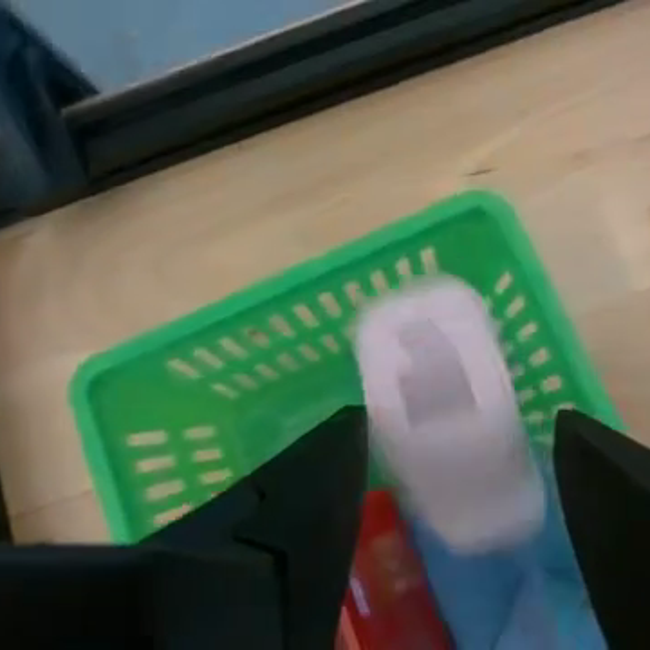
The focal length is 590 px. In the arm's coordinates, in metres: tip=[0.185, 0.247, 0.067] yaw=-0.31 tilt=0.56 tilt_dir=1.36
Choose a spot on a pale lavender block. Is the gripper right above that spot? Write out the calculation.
Pale lavender block: pixel (441, 407)
Where the gripper would land: (455, 437)
Offset right in the image ≈ -0.003 m
Offset up in the image ≈ 0.007 m
Image right, in the arm's axes = (cos(yaw), sin(yaw)) = (cos(-0.31), sin(-0.31)) = (0.952, -0.305)
Image up, in the arm's axes = (-sin(yaw), cos(yaw)) = (0.305, 0.952)
Move = offset right × image right + offset up × image up = -0.003 × (0.952, -0.305) + 0.007 × (0.305, 0.952) = (-0.001, 0.008) m
New position = tip + move = (0.185, 0.247) + (-0.001, 0.008) = (0.184, 0.255) m
Distance to move = √((-0.001)² + 0.008²) = 0.008 m
Lined up (within 0.02 m)? 0.008 < 0.02, so yes
